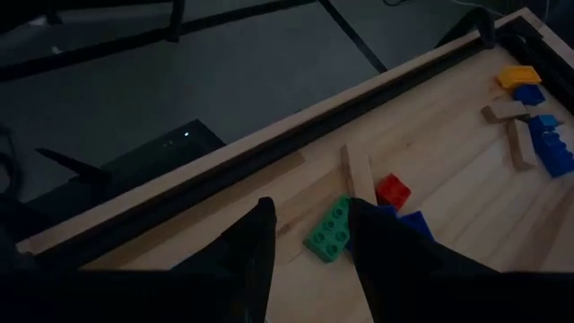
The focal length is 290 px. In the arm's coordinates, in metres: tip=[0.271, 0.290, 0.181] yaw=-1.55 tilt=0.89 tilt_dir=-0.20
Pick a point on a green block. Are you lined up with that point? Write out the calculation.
Green block: pixel (326, 241)
Where the gripper would land if it went straight down: (250, 281)
Gap right in the image ≈ 0.066 m
Gap up in the image ≈ 0.034 m
Image right, in the arm's axes = (cos(yaw), sin(yaw)) = (cos(-1.55), sin(-1.55)) = (0.021, -1.000)
Image up, in the arm's axes = (-sin(yaw), cos(yaw)) = (1.000, 0.021)
Move = gap right × image right + gap up × image up = 0.066 × (0.021, -1.000) + 0.034 × (1.000, 0.021) = (0.035, -0.065) m
New position = tip + move = (0.271, 0.290) + (0.035, -0.065) = (0.306, 0.225) m
Length of the move = √(0.035² + (-0.065)²) = 0.074 m
Lined up (within 0.02 m)? 0.074 ≥ 0.02, so no
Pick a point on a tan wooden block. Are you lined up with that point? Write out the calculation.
Tan wooden block: pixel (525, 161)
Where the gripper would land if it went straight down: (250, 281)
Gap right in the image ≈ 0.372 m
Gap up in the image ≈ 0.163 m
Image right, in the arm's axes = (cos(yaw), sin(yaw)) = (cos(-1.55), sin(-1.55)) = (0.021, -1.000)
Image up, in the arm's axes = (-sin(yaw), cos(yaw)) = (1.000, 0.021)
Move = gap right × image right + gap up × image up = 0.372 × (0.021, -1.000) + 0.163 × (1.000, 0.021) = (0.171, -0.369) m
New position = tip + move = (0.271, 0.290) + (0.171, -0.369) = (0.442, -0.079) m
Length of the move = √(0.171² + (-0.369)²) = 0.407 m
Lined up (within 0.02 m)? 0.407 ≥ 0.02, so no
